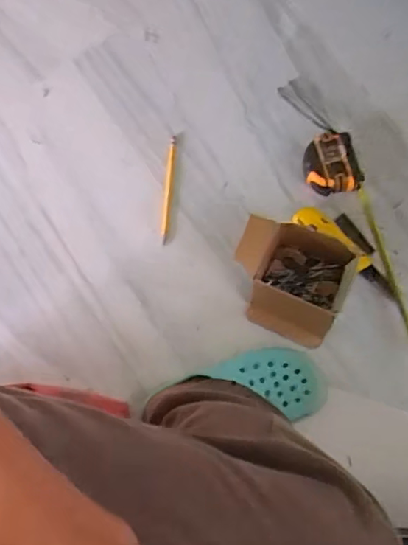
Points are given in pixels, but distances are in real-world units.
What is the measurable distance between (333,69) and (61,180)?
49.2 cm

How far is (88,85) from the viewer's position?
100.0 cm

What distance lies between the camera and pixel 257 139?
38.09 inches

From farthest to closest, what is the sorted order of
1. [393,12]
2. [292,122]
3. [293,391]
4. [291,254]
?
[393,12] → [292,122] → [291,254] → [293,391]

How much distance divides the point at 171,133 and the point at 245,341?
0.369m

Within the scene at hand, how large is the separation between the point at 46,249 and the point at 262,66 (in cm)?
47.8

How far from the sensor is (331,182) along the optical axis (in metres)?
0.912

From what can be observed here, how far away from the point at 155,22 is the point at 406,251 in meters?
0.586

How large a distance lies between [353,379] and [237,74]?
547 mm

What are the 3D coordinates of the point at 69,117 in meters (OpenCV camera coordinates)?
(-0.221, -0.255, 0.979)

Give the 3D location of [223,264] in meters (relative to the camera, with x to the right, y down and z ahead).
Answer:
(0.030, -0.012, 0.905)

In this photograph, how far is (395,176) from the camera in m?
0.957

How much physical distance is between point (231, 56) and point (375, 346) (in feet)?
1.794

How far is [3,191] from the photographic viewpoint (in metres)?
0.953

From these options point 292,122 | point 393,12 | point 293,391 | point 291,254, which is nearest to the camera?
point 293,391

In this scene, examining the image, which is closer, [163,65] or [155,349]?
[155,349]

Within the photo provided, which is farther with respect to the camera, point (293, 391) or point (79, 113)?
point (79, 113)

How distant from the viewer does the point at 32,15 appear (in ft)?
3.433

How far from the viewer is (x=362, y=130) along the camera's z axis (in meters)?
0.996

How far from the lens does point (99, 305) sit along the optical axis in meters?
0.903

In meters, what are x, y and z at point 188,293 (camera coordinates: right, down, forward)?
(-0.023, 0.032, 0.897)

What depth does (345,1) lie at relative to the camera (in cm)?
121.0

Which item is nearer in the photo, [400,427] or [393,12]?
[400,427]
